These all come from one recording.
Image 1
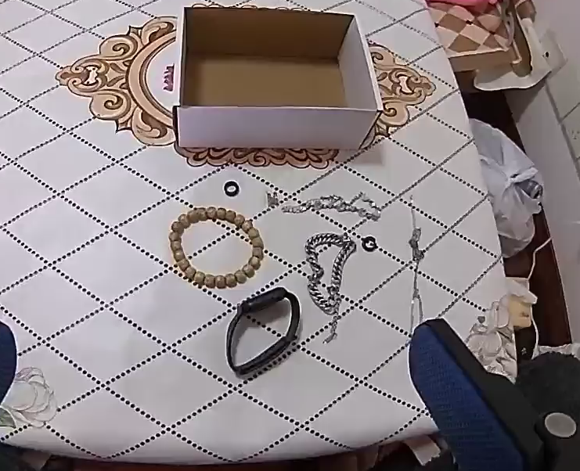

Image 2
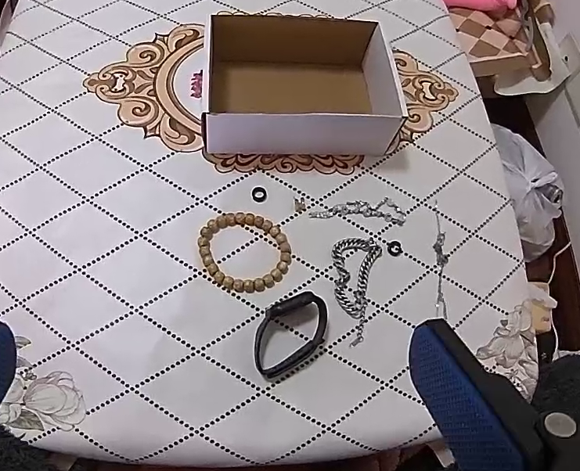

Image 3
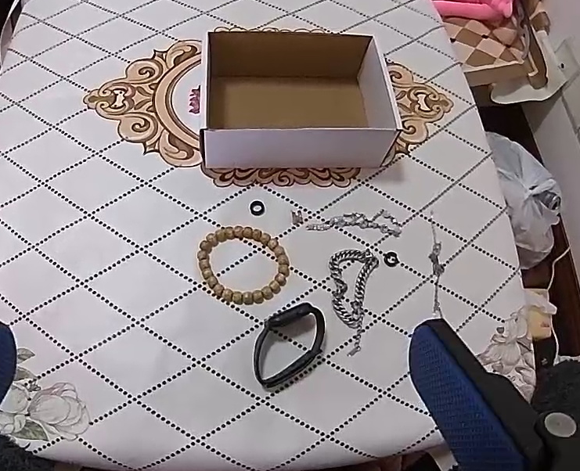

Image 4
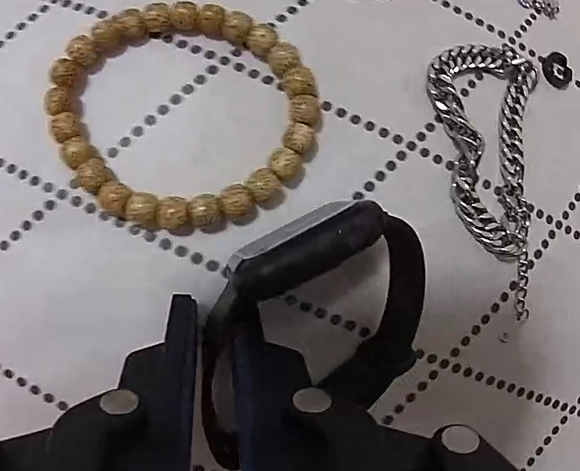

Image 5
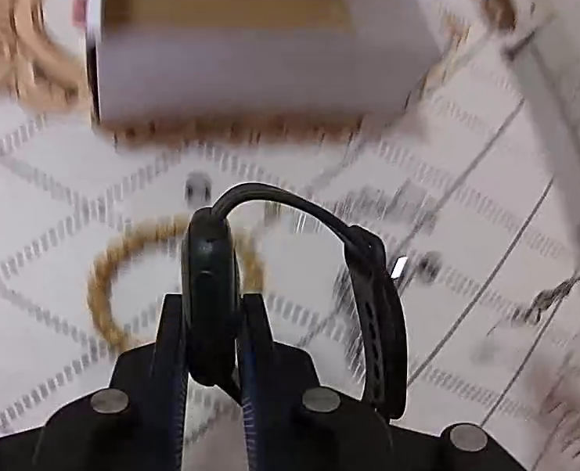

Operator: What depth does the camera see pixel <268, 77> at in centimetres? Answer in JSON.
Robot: {"estimate_cm": 22.7}
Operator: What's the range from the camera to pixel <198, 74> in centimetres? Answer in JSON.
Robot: {"estimate_cm": 21.3}
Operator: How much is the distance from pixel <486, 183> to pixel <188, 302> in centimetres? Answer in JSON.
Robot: {"estimate_cm": 26.1}
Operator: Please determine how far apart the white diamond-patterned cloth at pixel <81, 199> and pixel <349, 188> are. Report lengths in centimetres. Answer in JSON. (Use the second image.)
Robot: {"estimate_cm": 25.3}
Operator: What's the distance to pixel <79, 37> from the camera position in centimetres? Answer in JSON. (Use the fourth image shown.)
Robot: {"estimate_cm": 12.7}
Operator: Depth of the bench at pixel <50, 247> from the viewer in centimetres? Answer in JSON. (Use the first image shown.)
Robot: {"estimate_cm": 38.2}
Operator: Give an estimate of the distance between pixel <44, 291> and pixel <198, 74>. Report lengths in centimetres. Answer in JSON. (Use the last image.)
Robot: {"estimate_cm": 12.6}
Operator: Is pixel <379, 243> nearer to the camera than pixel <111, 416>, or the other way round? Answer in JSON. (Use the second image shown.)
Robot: {"estimate": "pixel <111, 416>"}
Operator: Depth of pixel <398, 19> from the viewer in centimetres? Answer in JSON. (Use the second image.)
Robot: {"estimate_cm": 55.2}
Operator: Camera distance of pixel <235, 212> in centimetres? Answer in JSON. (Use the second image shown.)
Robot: {"estimate_cm": 43.3}
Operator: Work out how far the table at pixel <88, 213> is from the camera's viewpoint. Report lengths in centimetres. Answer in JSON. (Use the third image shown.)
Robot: {"estimate_cm": 42.4}
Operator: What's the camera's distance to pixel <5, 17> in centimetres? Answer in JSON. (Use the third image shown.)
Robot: {"estimate_cm": 104.8}
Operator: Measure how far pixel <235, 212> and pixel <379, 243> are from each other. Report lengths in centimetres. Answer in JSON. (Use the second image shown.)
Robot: {"estimate_cm": 13.6}
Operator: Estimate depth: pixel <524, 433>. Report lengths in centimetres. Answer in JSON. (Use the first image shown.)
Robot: {"estimate_cm": 7.5}
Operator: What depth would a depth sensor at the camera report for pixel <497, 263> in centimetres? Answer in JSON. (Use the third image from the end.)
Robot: {"estimate_cm": 46.4}
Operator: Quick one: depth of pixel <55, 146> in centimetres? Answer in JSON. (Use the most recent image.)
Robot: {"estimate_cm": 22.1}
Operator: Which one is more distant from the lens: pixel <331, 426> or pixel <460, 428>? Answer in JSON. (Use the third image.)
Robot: {"estimate": "pixel <331, 426>"}
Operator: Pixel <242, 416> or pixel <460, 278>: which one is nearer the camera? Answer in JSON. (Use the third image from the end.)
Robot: {"estimate": "pixel <242, 416>"}
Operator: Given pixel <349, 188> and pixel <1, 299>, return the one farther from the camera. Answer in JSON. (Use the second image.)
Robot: {"estimate": "pixel <349, 188>"}
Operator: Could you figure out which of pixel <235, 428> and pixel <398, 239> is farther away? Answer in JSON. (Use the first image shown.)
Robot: {"estimate": "pixel <398, 239>"}
